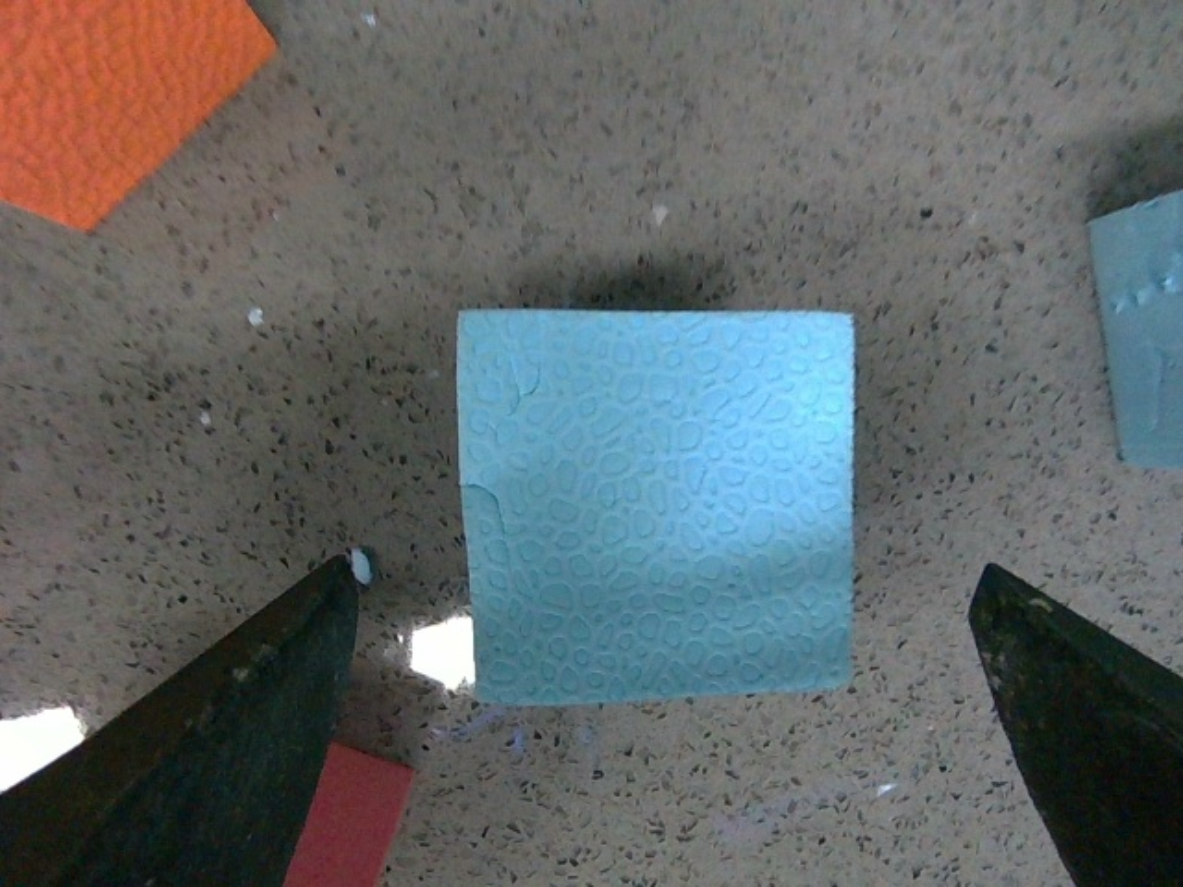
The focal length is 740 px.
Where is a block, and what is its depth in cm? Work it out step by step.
Location: (655, 461)
Edges: (463, 507), (851, 507)
Size in the image = 851 - 463 = 388 px
Physical size ≈ 5.7 cm
Depth = focal length · physical size / size in the image = 740 · 5.7 / 388 = 10.9 cm
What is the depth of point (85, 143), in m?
0.140
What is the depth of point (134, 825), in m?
0.059
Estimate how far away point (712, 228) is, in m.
0.167
